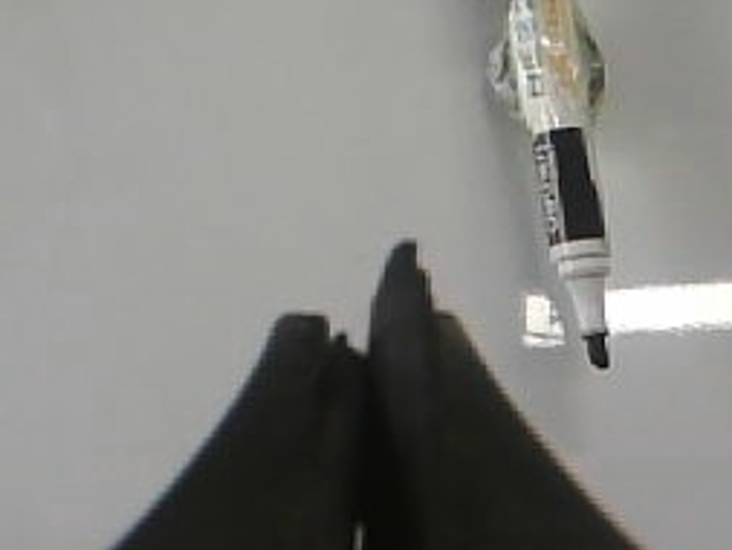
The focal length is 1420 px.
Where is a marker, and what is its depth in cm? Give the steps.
Location: (548, 62)
Edge pixels: (508, 105), (598, 102)
Span in the image = √((598 − 508)² + (105 − 102)²) = 90 px
Physical span ≈ 2.2 cm
Distance from the camera = focal length × physical span / span in the image = 1420 × 2.2 / 90 = 34.7 cm
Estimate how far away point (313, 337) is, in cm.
12.2
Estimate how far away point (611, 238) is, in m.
0.363
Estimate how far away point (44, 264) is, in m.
0.369
